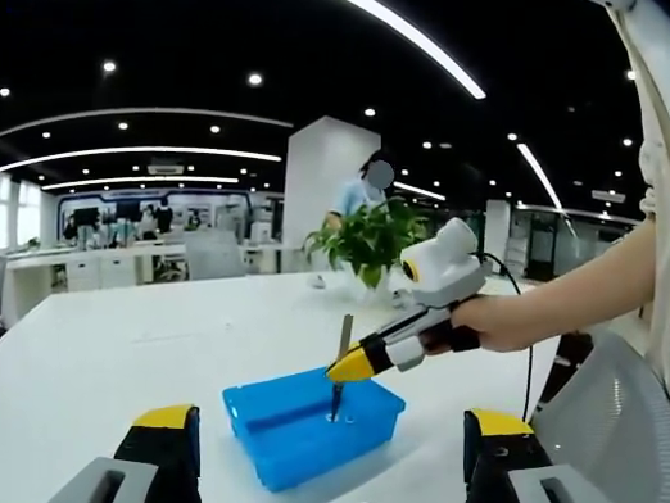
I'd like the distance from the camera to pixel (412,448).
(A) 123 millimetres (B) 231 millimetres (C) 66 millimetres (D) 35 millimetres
(B)
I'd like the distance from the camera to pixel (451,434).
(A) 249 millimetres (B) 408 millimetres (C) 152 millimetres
(A)
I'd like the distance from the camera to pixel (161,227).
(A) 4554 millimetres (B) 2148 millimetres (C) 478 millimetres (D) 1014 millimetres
(A)
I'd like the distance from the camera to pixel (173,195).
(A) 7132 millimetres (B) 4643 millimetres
(B)
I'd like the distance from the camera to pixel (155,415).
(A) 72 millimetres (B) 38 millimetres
(A)
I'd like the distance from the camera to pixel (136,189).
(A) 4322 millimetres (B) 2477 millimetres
(A)
